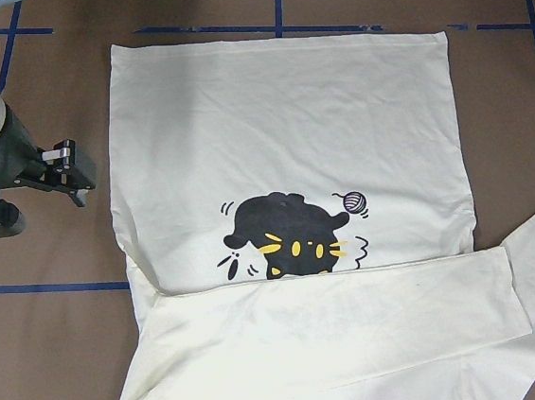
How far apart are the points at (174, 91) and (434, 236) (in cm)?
42.1
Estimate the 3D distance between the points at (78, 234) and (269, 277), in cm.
25.5
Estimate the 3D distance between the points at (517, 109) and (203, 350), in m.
0.560
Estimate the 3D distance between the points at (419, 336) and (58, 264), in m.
0.464
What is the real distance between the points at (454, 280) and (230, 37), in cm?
48.8
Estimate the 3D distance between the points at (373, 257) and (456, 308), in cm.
12.3
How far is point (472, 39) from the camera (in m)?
1.009
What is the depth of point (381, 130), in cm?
92.8
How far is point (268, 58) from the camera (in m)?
0.972
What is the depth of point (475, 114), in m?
0.952
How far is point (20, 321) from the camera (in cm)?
79.8
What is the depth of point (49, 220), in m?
0.851
